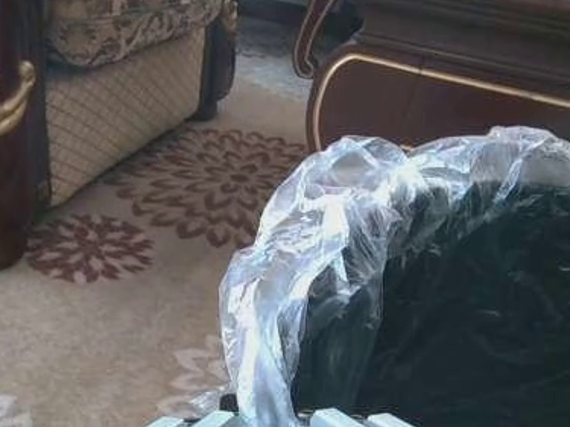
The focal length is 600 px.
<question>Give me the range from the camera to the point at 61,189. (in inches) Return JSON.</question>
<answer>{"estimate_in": 39.6}</answer>
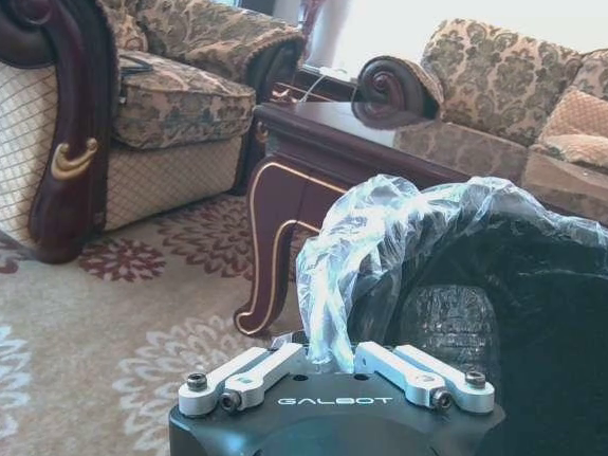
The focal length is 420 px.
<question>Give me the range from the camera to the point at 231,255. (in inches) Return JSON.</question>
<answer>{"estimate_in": 49.4}</answer>
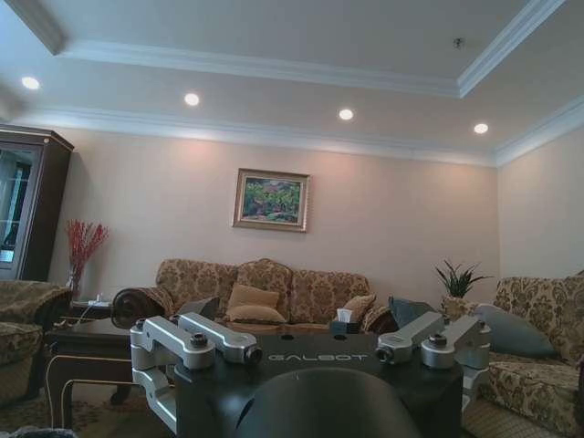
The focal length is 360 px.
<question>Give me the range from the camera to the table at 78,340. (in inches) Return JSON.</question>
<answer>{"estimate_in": 58.1}</answer>
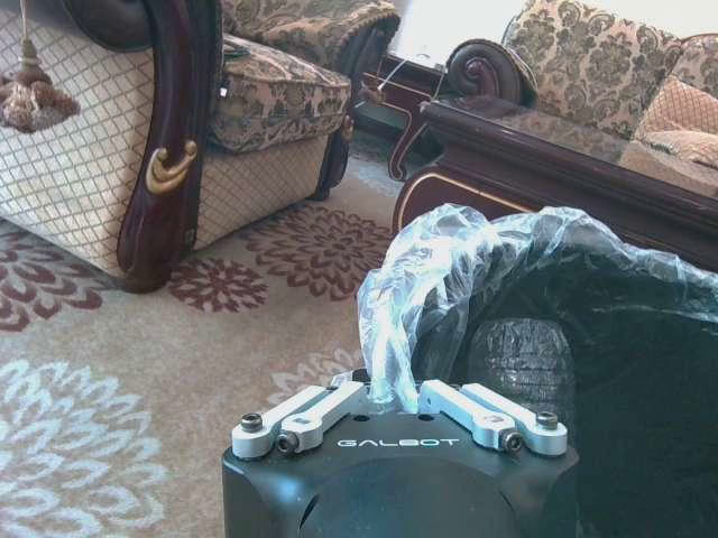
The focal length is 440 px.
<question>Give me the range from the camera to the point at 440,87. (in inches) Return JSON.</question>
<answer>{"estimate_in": 71.2}</answer>
